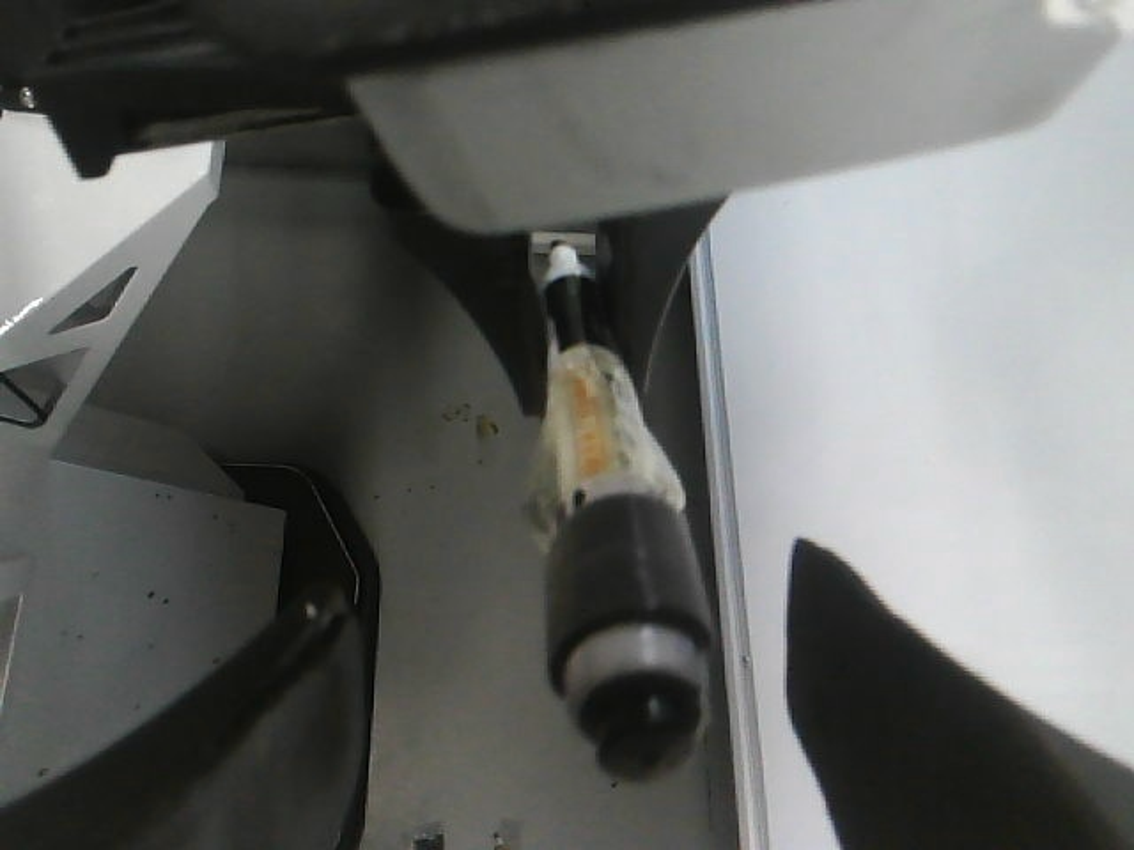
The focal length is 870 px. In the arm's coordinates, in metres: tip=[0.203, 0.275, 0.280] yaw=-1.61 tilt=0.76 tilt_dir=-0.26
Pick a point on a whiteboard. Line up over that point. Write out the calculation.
Whiteboard: at (918, 319)
Where the gripper would land: (584, 644)
Offset right in the image ≈ 0.210 m
Offset up in the image ≈ 0.173 m
Image right, in the arm's axes = (cos(yaw), sin(yaw)) = (cos(-1.61), sin(-1.61)) = (-0.039, -0.999)
Image up, in the arm's axes = (-sin(yaw), cos(yaw)) = (0.999, -0.039)
Move = offset right * image right + offset up * image up = 0.210 * (-0.039, -0.999) + 0.173 * (0.999, -0.039) = (0.165, -0.217) m
Target = tip + move = (0.203, 0.275) + (0.165, -0.217) = (0.368, 0.058) m
Length of the move = sqrt(0.165^2 + (-0.217)^2) = 0.273 m
Already lined up (within 0.02 m)? 0.273 >= 0.02, so no
